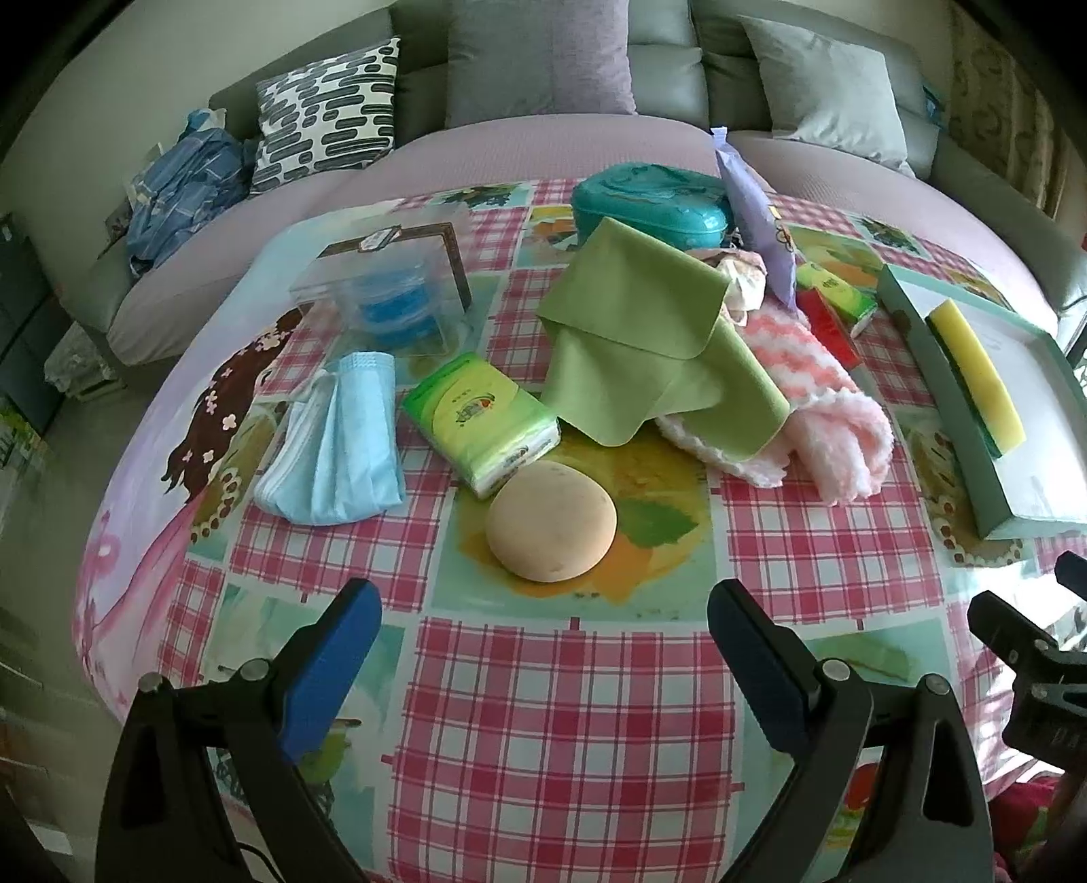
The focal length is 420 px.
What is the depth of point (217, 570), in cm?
17.4
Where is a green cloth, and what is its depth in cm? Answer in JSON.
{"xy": [643, 344], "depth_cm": 16.5}
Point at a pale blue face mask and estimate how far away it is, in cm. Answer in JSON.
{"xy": [333, 470], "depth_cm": 17.1}
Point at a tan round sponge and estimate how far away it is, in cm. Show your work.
Location: (552, 519)
Edge pixels: (500, 491), (600, 558)
Apparent size = sqrt((600 - 500)**2 + (558 - 491)**2) = 120 px
Actual size ~ 4.7 cm
Depth = focal length * actual size / apparent size = 420 * 4.7 / 120 = 16.4 cm
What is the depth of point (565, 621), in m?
0.149
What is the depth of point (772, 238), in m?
0.154
